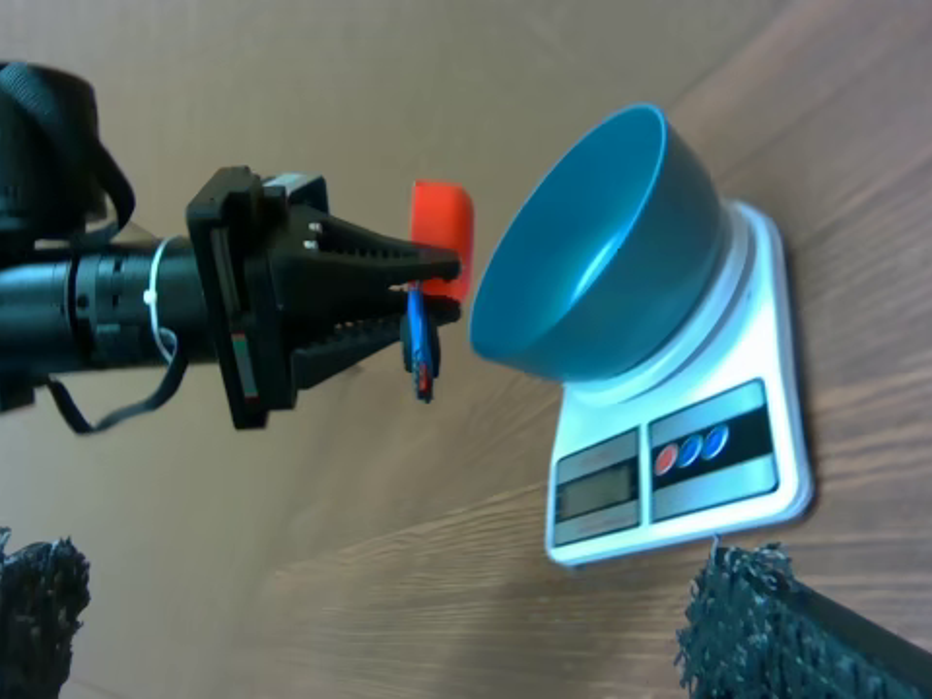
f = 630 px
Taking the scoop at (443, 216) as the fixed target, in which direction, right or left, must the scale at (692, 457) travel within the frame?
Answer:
left
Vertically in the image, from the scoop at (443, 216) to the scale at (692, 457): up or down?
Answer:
down
